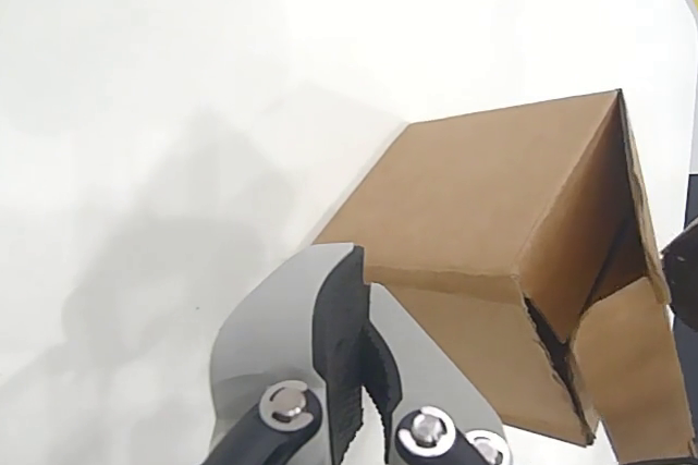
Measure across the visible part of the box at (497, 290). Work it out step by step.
Real size ≈ 11.0 cm
Edges: (464, 115), (523, 429)
Size in pixels = √((523 − 464)² + (429 − 115)²) = 319 px
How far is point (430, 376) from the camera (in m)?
0.099
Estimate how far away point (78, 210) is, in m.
0.123
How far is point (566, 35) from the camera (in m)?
0.301
